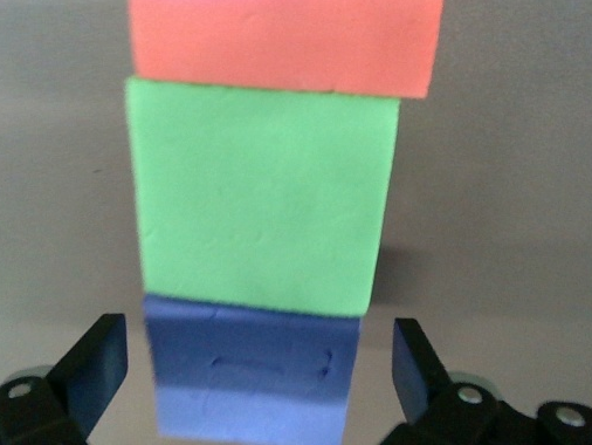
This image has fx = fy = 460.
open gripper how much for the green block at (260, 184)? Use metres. Looks like 0.059 m.
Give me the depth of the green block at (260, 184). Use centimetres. Maybe 10.5 cm.
